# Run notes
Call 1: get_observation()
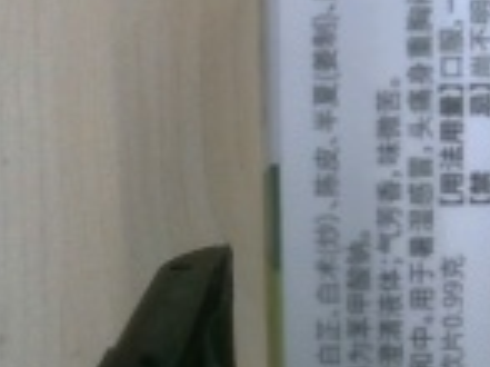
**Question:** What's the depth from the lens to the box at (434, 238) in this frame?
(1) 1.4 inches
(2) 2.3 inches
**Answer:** 2

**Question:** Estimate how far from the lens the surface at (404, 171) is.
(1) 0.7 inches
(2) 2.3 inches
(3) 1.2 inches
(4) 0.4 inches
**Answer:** 2

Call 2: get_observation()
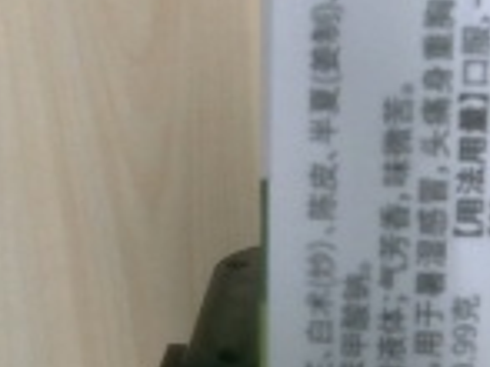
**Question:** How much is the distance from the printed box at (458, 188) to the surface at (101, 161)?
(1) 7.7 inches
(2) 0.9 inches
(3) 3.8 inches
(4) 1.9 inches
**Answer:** 1

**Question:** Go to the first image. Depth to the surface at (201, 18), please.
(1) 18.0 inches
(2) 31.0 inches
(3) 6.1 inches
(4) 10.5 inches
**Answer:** 3

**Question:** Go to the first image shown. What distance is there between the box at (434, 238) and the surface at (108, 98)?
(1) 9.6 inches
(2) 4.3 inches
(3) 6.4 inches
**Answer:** 2

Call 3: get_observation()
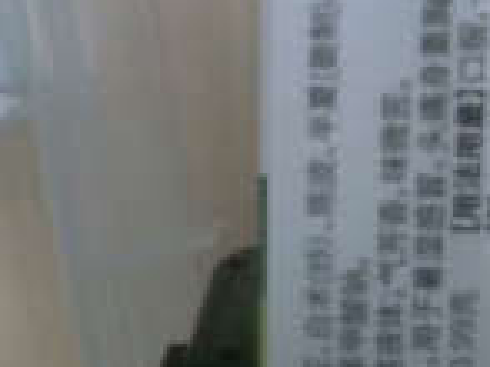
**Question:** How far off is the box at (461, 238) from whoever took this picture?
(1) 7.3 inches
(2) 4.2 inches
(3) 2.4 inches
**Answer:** 3

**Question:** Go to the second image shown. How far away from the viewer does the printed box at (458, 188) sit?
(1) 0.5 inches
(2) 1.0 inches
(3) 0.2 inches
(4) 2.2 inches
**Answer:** 4

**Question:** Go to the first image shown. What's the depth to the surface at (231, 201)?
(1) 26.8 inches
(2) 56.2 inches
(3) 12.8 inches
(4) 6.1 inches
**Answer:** 4

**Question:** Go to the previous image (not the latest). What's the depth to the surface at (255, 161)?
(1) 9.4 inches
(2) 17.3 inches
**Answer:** 1

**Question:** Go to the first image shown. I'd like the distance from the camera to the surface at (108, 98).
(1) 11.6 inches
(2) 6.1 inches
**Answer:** 2

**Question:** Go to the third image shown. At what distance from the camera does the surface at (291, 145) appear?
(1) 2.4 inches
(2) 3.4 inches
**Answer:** 1

